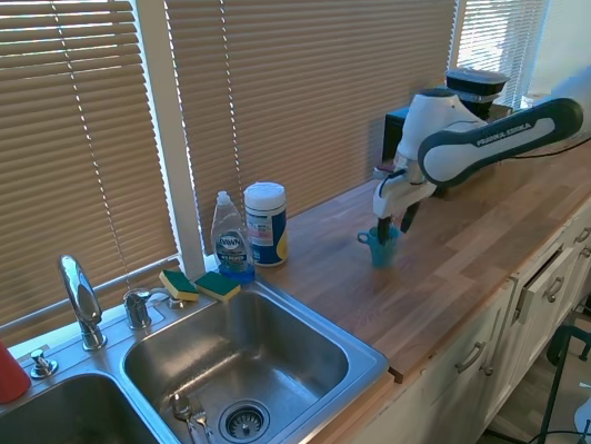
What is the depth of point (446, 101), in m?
0.821
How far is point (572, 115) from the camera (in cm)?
65.3
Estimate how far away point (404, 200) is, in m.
0.960
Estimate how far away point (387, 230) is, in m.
0.995
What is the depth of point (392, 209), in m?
0.942
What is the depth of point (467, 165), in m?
0.750
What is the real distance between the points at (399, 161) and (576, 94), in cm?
33.4
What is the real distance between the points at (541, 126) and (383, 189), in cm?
30.8
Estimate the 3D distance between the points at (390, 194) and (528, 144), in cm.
27.6
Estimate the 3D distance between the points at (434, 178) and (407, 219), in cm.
28.1
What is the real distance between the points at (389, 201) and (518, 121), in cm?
29.3
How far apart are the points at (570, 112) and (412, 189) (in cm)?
35.5
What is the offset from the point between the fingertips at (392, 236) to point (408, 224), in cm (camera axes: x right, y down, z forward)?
3.8, -2.9, 0.5
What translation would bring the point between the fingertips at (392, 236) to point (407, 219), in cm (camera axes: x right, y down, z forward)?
3.5, -3.9, 0.3
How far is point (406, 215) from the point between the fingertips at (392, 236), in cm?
5.9
